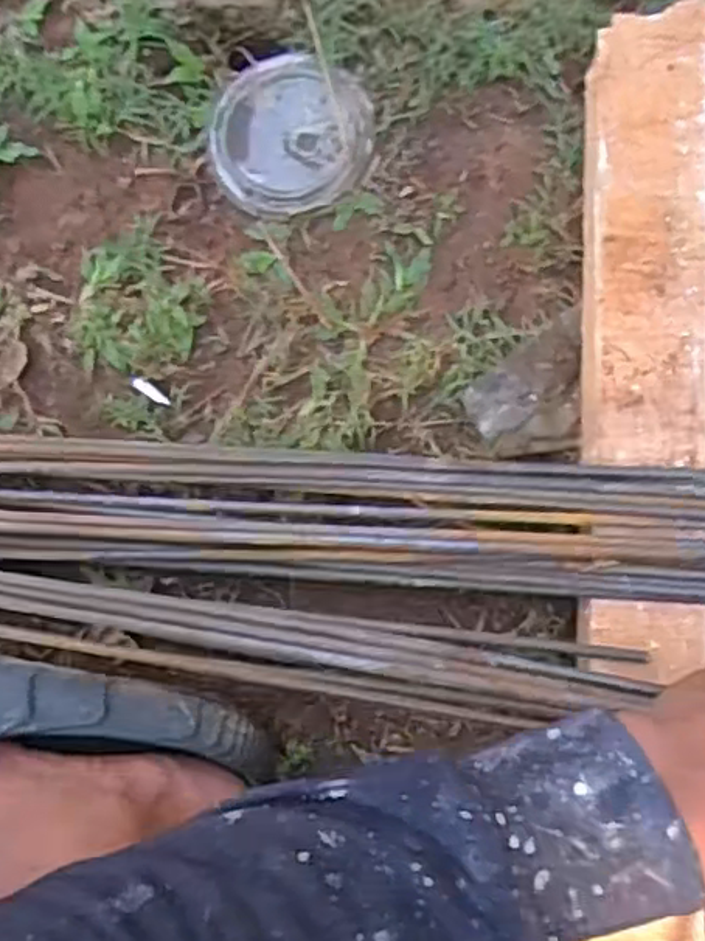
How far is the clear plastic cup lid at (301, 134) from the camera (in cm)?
50.3
